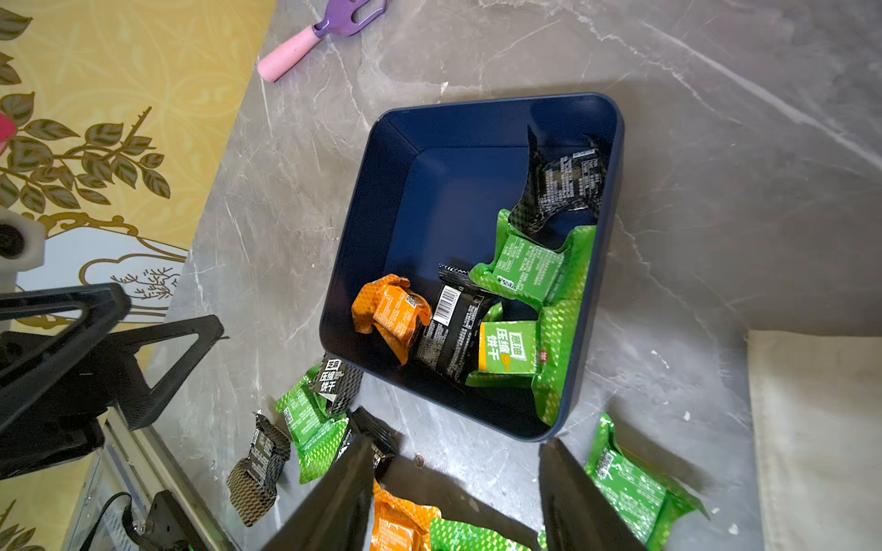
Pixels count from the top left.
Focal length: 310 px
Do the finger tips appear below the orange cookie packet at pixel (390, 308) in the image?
Yes
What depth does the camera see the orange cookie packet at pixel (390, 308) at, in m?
0.256 m
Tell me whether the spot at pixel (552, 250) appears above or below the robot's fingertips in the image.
Above
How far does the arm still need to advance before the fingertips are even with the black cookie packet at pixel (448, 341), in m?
0.126 m
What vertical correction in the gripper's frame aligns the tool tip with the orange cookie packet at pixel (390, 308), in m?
0.048 m down
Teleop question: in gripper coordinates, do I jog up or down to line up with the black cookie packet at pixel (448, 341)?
Down
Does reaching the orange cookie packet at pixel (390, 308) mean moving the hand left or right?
Left
